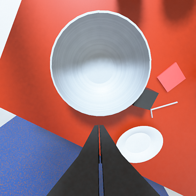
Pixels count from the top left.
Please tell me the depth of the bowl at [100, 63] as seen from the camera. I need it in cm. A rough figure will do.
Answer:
26 centimetres
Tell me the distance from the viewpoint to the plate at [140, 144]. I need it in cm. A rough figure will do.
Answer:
36 centimetres
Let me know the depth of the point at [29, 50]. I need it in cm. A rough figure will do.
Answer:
25 centimetres
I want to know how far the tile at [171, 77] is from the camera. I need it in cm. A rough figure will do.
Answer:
28 centimetres
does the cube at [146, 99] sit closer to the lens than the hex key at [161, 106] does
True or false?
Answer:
True
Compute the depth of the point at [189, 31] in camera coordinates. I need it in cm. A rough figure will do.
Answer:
25 centimetres
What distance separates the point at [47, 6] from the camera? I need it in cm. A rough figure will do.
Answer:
22 centimetres
